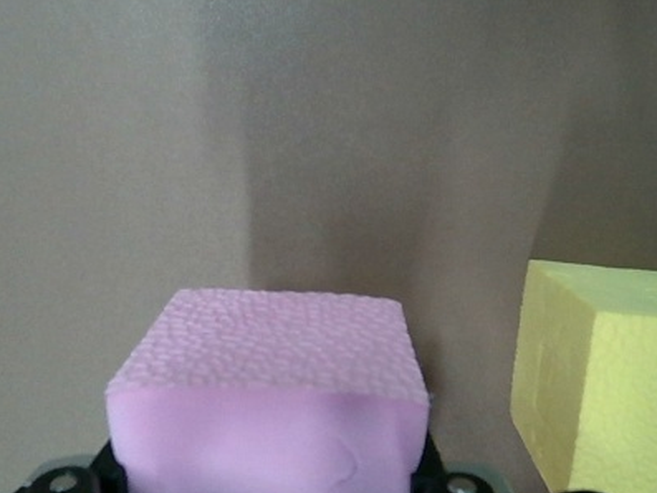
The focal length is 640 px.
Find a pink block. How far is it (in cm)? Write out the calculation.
Pixel: (268, 412)
Edges: (113, 441), (422, 441)
Apparent span = 422 - 113 = 309 px
Actual span ≈ 5.7 cm
Depth = focal length · actual span / apparent span = 640 · 5.7 / 309 = 11.8 cm
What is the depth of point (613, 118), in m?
0.22
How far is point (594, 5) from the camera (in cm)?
21.2
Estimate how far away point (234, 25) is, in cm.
21.9
